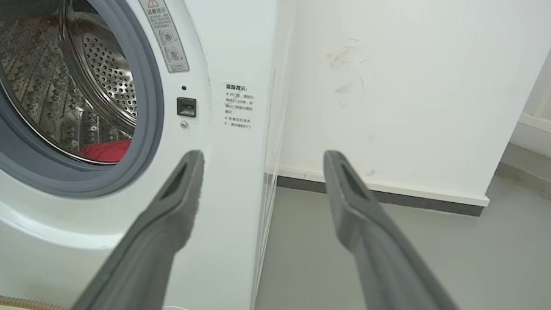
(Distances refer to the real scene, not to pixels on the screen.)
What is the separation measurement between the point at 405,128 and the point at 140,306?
972 mm

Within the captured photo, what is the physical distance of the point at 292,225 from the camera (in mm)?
921

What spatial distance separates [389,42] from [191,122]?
683 millimetres

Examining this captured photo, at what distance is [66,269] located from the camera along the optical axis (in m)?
0.49

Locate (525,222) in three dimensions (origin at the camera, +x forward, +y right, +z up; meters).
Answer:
(1.044, 0.845, -0.229)

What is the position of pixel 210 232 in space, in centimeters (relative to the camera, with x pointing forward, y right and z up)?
(40.9, -8.8, -10.5)

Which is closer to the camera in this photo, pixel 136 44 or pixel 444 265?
pixel 136 44

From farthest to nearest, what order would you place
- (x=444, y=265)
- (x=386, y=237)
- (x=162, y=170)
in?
1. (x=444, y=265)
2. (x=162, y=170)
3. (x=386, y=237)

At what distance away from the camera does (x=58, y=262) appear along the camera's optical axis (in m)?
0.49

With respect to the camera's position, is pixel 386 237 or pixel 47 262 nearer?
pixel 386 237

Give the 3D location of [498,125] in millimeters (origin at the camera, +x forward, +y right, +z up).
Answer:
(892, 648, 87)

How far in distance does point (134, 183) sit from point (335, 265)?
1.902ft

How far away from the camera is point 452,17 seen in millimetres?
781

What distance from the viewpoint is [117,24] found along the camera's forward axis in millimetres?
307

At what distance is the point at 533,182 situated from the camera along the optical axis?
124.7cm

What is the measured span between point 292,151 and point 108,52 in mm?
612

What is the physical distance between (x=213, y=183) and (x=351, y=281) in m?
0.55

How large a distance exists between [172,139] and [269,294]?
49.4 centimetres

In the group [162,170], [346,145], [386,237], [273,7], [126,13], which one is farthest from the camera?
[346,145]

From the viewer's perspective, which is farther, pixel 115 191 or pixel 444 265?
pixel 444 265

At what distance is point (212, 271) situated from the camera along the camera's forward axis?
0.45m

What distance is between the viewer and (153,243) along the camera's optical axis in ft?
0.24

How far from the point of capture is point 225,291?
0.46 metres
